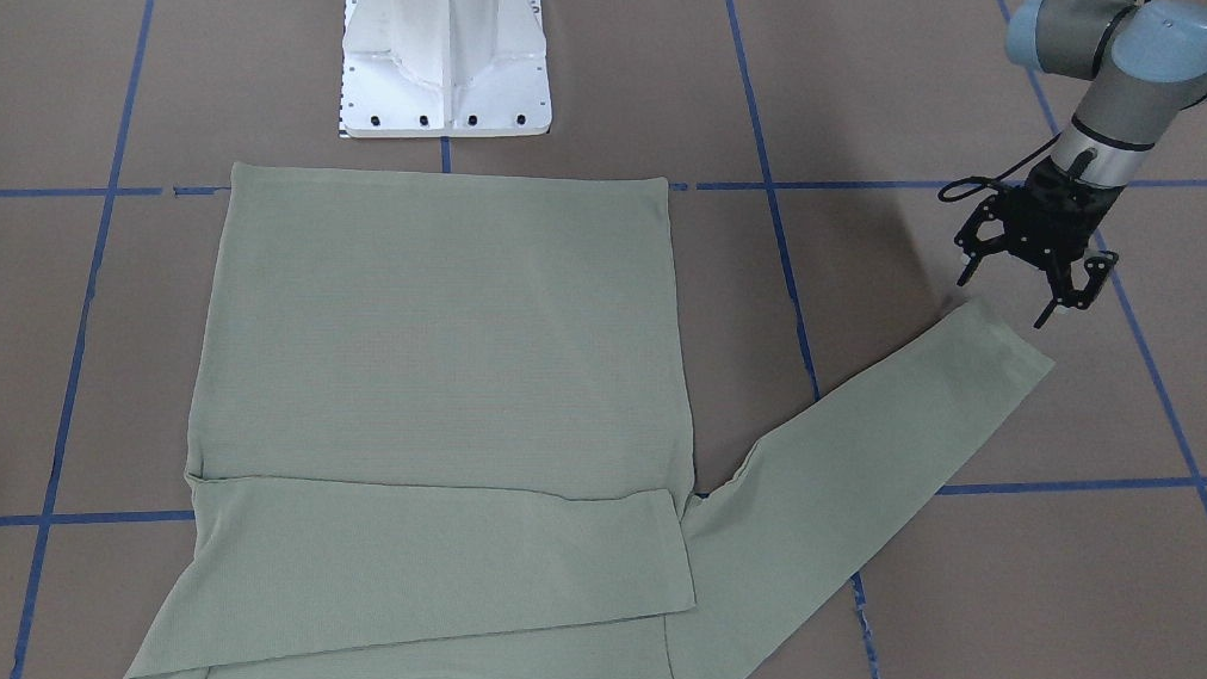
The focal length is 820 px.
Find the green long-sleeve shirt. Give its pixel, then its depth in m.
(457, 554), 0.808 m
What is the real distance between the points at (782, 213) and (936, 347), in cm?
23.9
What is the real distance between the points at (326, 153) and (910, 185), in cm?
72.9
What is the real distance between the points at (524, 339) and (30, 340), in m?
0.534
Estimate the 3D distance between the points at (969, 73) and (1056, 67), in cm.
27.7
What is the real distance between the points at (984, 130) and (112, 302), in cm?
110.3
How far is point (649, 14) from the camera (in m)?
1.132
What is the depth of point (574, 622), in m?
0.785
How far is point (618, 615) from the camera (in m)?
0.785
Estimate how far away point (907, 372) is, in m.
0.918
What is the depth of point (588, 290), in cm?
94.1
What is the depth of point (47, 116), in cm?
101.8
